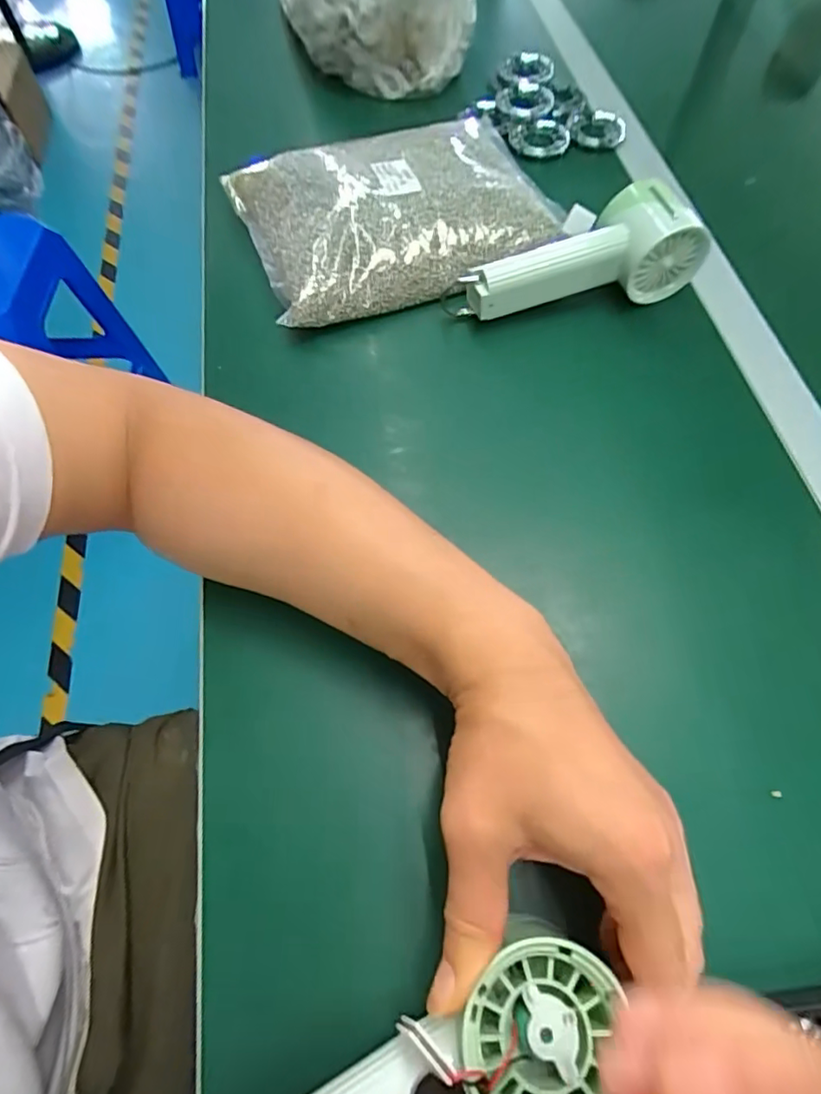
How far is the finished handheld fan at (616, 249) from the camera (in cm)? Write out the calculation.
Endpoints: (460, 314), (678, 196)
Actual size ≈ 18.4 cm
Size in pixels = √((678 - 460)² + (314 - 196)²) = 248 px
Focal length ≈ 550 px
Depth = focal length × actual size / size in pixels = 550 × 18.4 / 248 = 40.8 cm
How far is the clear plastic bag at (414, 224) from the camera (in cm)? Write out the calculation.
Endpoints: (257, 254), (535, 185)
Actual size ≈ 23.4 cm
Size in pixels = √((535 - 257)² + (254 - 185)²) = 286 px
Depth = focal length × actual size / size in pixels = 550 × 23.4 / 286 = 45.0 cm
